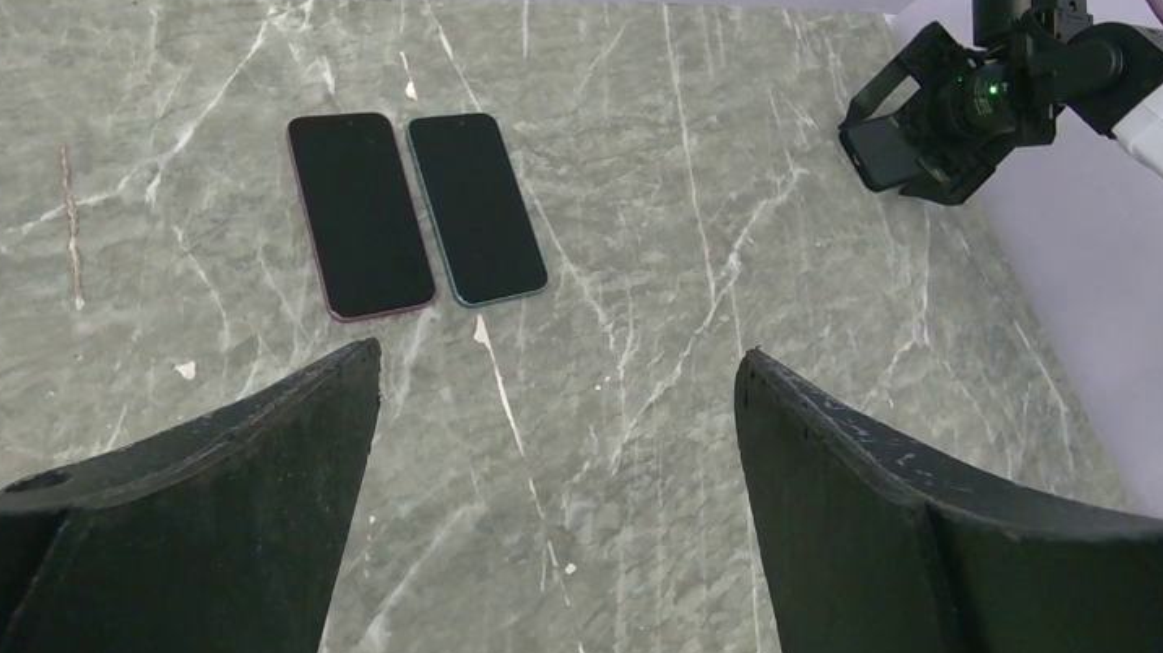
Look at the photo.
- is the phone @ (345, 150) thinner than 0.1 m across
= Yes.
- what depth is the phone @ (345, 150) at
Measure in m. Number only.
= 0.479
